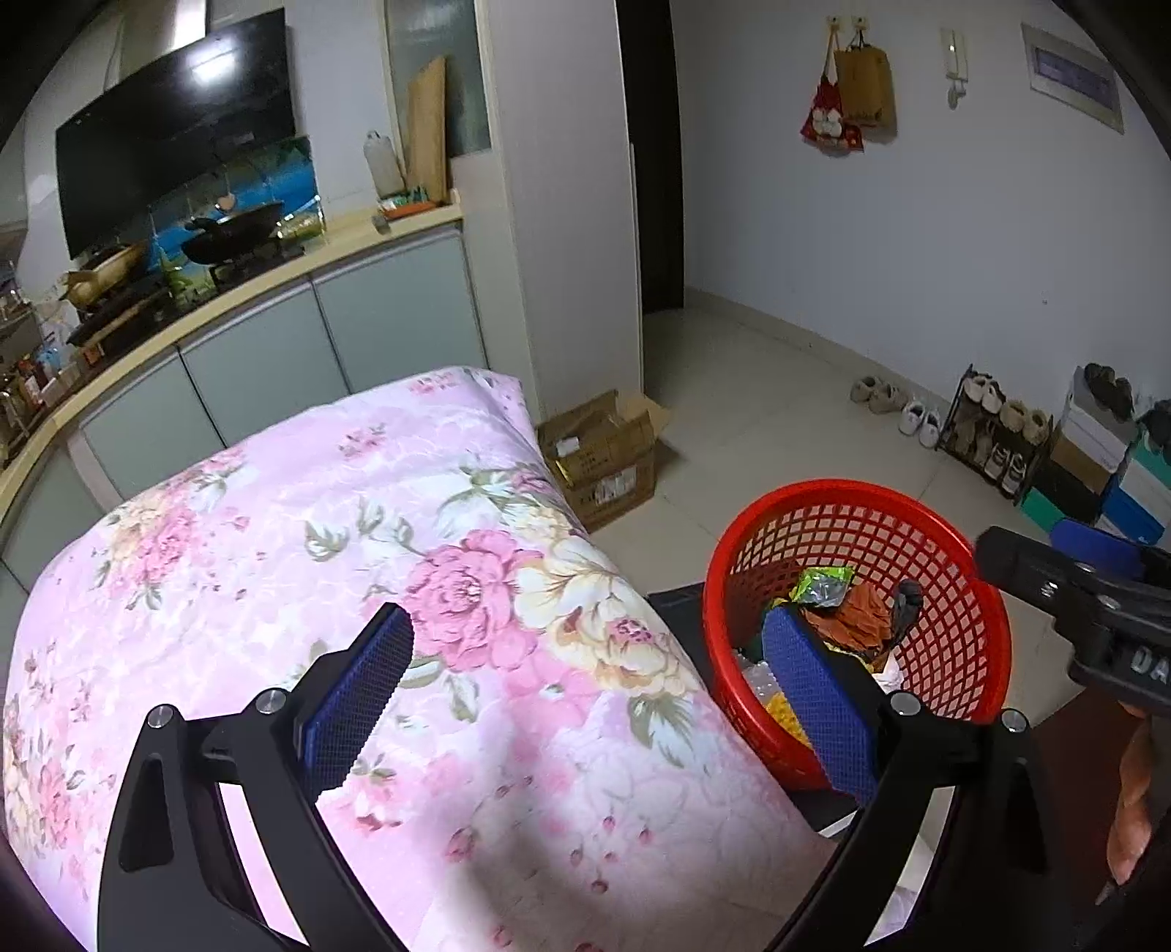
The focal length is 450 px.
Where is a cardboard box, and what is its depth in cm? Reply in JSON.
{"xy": [599, 447], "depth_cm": 102.5}
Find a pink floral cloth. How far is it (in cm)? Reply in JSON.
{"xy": [550, 785], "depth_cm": 14.5}
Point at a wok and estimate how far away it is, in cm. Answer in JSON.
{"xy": [238, 233], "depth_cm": 73.5}
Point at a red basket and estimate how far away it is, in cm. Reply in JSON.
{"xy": [782, 547], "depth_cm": 29.5}
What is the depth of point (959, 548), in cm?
22.2
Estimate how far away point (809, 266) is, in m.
1.591
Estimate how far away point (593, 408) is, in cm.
112.6
